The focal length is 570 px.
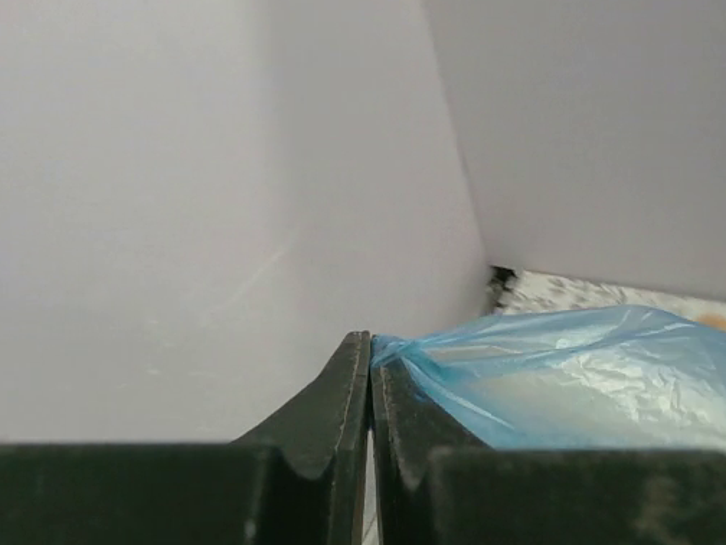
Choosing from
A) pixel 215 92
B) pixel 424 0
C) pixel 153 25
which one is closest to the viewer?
pixel 153 25

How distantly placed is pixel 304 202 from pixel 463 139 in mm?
290

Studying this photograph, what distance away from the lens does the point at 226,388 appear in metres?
0.424

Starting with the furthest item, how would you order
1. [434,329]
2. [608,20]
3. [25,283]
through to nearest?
[434,329]
[608,20]
[25,283]

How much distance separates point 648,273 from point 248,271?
0.510 meters

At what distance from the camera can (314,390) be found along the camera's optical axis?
0.335 ft

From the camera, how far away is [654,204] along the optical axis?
614 mm

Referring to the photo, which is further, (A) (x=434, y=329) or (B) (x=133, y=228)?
(A) (x=434, y=329)

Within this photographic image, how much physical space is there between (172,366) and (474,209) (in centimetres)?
49.1

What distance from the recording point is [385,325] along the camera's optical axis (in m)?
0.605

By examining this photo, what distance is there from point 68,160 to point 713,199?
0.591m

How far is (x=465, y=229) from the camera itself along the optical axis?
0.744 meters

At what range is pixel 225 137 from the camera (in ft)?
1.280

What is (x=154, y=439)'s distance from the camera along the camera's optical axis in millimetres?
375

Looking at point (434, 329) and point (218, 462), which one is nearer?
point (218, 462)

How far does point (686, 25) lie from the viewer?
1.566 ft

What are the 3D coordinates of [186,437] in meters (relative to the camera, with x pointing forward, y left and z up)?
(0.398, 0.124, -0.116)

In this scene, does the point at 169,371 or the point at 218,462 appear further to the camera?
the point at 169,371

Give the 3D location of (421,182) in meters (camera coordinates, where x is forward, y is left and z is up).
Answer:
(0.626, -0.065, 0.099)

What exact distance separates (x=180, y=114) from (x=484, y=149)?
415 millimetres

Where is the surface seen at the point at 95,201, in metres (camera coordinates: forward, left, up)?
(0.320, 0.150, 0.040)

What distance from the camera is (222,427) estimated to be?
1.395 feet

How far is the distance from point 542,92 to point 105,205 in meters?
0.451
